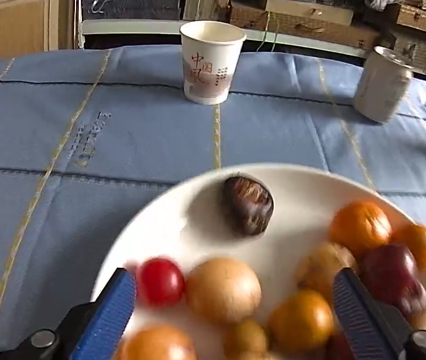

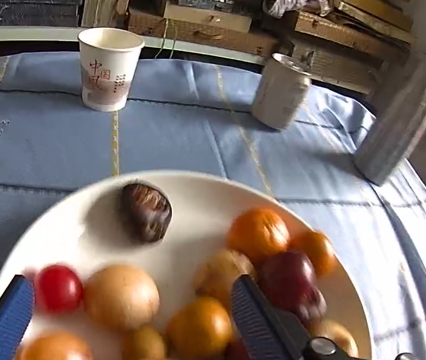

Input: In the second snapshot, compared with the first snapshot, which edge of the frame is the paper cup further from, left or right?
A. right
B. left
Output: A. right
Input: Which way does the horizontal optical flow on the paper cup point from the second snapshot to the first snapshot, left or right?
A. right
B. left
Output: A. right
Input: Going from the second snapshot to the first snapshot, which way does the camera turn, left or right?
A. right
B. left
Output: B. left
